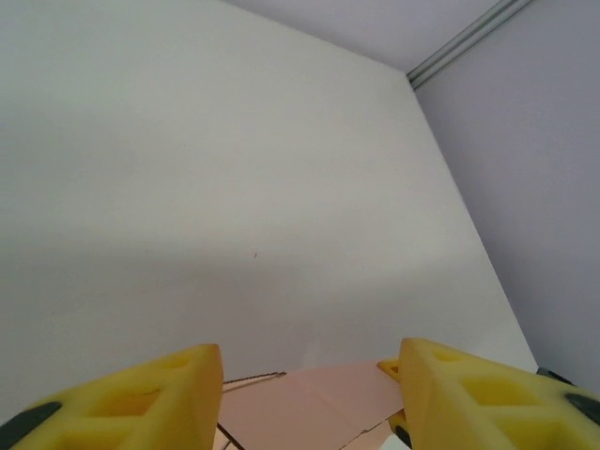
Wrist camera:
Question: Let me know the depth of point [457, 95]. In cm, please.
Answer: 76.6 centimetres

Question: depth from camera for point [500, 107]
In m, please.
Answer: 0.710 metres

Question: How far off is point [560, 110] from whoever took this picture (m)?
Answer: 0.642 metres

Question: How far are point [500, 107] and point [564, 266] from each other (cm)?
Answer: 31.8 centimetres

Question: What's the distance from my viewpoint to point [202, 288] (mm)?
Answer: 299 millimetres

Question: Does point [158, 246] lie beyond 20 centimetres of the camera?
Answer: Yes

